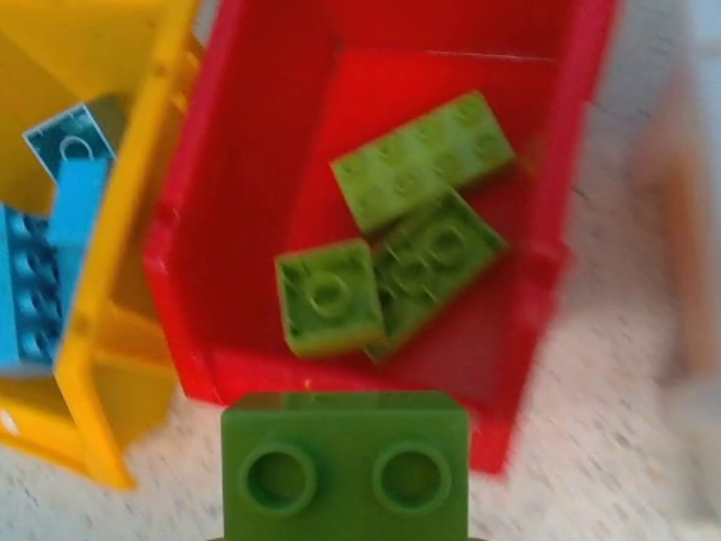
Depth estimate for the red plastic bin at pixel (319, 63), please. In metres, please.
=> 0.249 m
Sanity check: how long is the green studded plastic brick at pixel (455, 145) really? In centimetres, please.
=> 6.3 cm
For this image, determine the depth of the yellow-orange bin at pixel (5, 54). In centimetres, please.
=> 24.9 cm
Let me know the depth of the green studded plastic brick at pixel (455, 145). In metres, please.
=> 0.224 m
